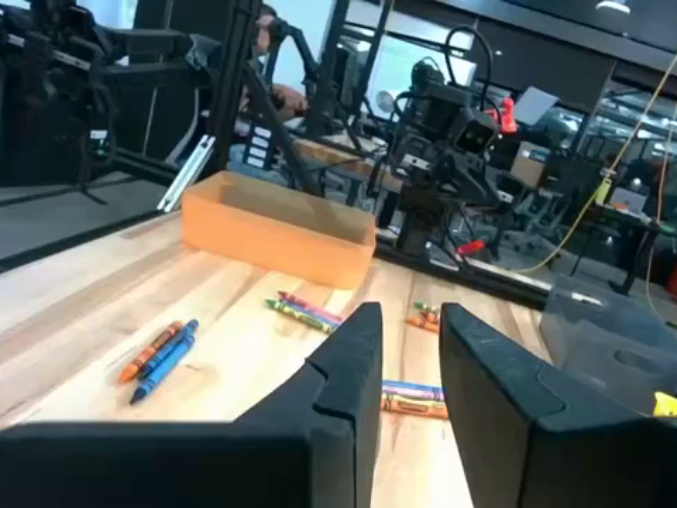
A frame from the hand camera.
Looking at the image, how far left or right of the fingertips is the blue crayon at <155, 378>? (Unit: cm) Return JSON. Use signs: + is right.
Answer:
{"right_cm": -17.7}
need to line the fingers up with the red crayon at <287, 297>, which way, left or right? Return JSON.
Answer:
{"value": "left"}
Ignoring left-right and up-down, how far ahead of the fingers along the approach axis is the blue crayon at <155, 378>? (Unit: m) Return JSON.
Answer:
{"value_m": 0.187}
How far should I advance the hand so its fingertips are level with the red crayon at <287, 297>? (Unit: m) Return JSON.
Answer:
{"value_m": 0.379}
